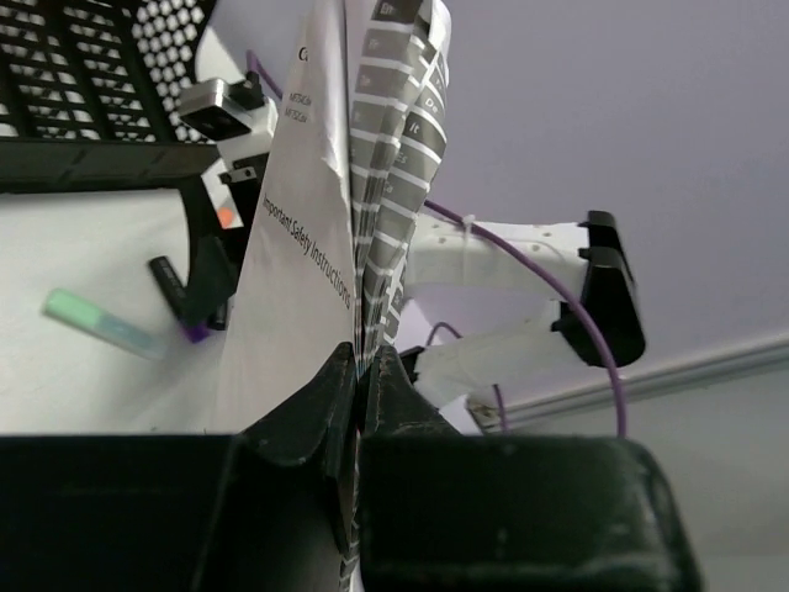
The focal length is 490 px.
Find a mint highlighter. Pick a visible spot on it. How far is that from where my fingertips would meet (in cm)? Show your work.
Where the fingertips would meet: pixel (367, 355), depth: about 14.9 cm
Mint highlighter: pixel (64, 305), depth: about 44.1 cm
Ahead = object depth - fingertip depth = 44.1 - 14.9 = 29.2 cm
Right of the fingertips: about -28.9 cm
Down from the fingertips: about -1.3 cm
Distance = sqrt(ahead^2 + right^2 + down^2) = sqrt(29.2^2 + (-28.9)^2 + (-1.3)^2) = 41.1 cm
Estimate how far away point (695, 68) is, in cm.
60.6
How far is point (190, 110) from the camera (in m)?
0.344
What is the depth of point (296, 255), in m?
0.182
